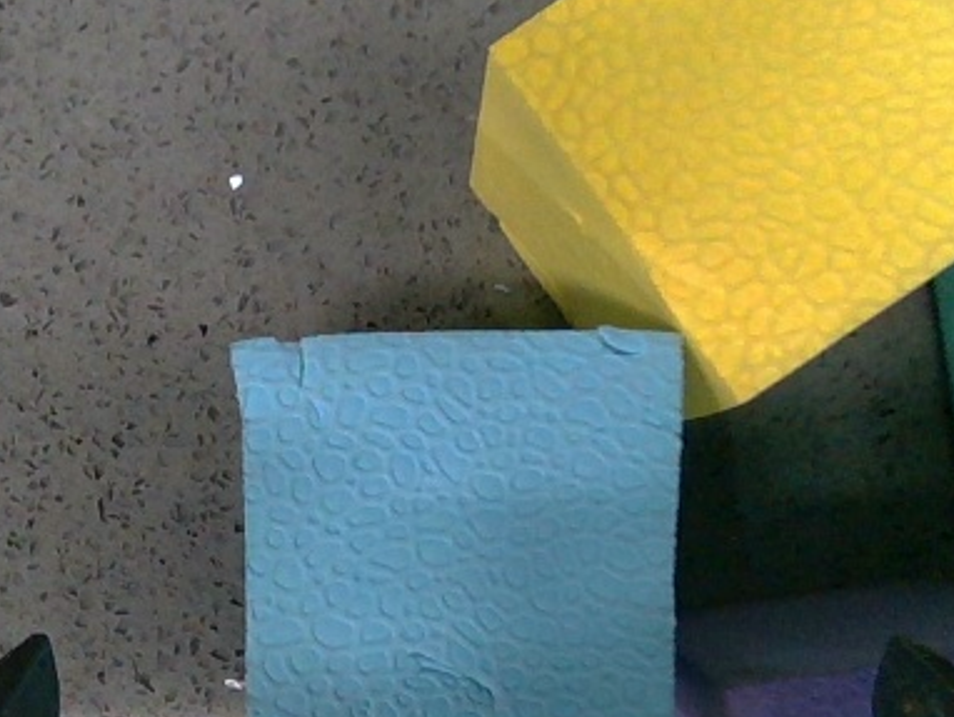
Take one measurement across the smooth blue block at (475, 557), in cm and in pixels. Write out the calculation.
Physical span ≈ 5.4 cm
Endpoints: (248, 557), (673, 557)
Apparent span = 673 − 248 = 425 px
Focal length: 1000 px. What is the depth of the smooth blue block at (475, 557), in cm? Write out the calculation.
Distance from the camera = focal length × physical span ÷ apparent span = 1000 × 5.4 ÷ 425 = 12.7 cm
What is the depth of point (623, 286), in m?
0.138
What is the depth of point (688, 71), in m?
0.124
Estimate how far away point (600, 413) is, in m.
0.127
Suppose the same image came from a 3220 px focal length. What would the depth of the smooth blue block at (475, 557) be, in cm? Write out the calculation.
Distance from the camera = focal length × physical span ÷ apparent span = 3220 × 5.4 ÷ 425 = 40.9 cm
